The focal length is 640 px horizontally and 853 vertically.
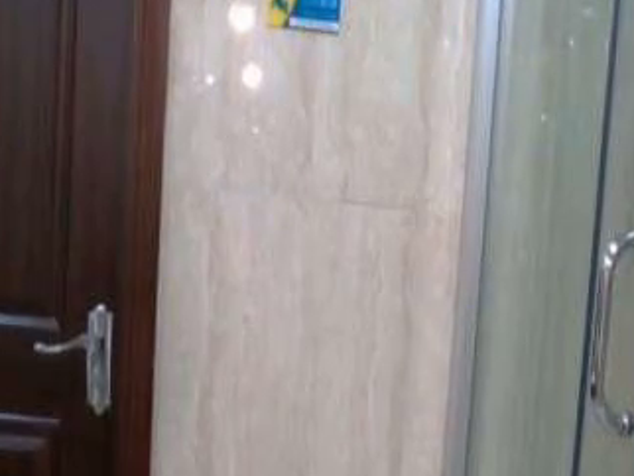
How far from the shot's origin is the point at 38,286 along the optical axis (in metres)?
1.155

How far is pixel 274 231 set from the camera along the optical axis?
109.7cm

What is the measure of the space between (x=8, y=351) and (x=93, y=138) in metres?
0.335

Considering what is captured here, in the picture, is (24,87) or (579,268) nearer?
(579,268)

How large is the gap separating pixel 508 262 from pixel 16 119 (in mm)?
883

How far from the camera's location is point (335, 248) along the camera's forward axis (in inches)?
43.57

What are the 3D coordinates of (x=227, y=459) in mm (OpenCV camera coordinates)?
(-156, 286, 1079)

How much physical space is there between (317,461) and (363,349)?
0.166m

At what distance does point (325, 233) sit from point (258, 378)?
0.219 meters

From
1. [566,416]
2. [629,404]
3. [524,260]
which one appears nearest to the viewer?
[629,404]

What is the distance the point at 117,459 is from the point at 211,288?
0.892ft

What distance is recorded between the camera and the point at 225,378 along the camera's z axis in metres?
1.082

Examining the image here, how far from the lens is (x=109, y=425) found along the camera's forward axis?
1158 millimetres

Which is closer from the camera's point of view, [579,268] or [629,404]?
[629,404]

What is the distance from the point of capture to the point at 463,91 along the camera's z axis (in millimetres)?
1138

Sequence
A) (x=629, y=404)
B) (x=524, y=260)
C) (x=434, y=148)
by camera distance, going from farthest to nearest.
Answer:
(x=434, y=148), (x=524, y=260), (x=629, y=404)

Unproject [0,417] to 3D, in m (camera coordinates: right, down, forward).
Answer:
(-0.591, 0.250, 1.143)

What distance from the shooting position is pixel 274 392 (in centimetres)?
108.9

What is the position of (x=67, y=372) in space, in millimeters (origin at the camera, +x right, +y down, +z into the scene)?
(-465, 187, 1155)

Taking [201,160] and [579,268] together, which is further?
[201,160]

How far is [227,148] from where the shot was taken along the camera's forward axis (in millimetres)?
1093

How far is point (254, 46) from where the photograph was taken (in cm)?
110.3

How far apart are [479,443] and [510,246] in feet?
0.811
